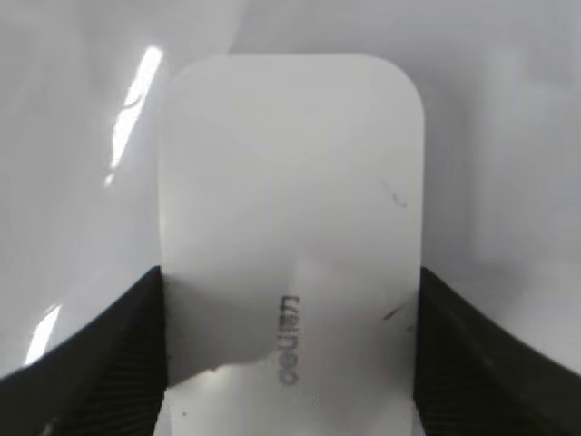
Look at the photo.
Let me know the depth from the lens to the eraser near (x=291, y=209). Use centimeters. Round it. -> About 10 cm from the camera.
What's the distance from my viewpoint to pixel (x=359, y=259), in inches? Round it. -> Maybe 4 in.
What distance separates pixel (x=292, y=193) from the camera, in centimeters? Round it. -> That's 10 cm.
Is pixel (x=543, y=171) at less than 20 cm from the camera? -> yes
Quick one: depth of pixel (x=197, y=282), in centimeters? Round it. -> It's roughly 11 cm from the lens.
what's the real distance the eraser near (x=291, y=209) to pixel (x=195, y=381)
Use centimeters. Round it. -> Approximately 5 cm.
